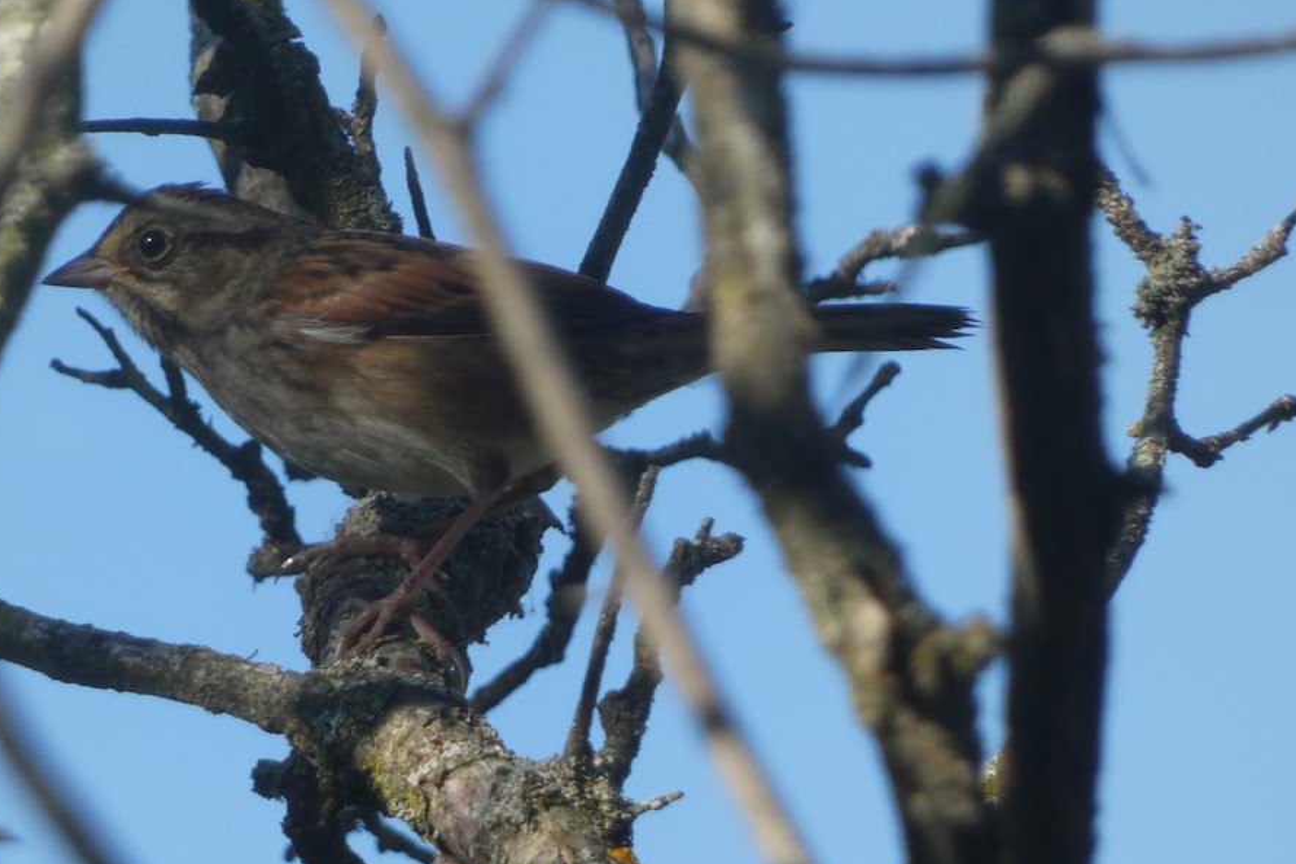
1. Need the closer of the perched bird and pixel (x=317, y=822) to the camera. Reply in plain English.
Pixel (x=317, y=822), it seems.
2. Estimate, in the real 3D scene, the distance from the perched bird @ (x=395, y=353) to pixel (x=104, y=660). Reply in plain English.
Close to 106mm.
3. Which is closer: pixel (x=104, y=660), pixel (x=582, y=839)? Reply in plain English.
Pretty sure it's pixel (x=582, y=839).
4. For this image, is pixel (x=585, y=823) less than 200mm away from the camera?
no
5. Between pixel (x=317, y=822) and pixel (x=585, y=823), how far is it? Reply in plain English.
About 41mm.
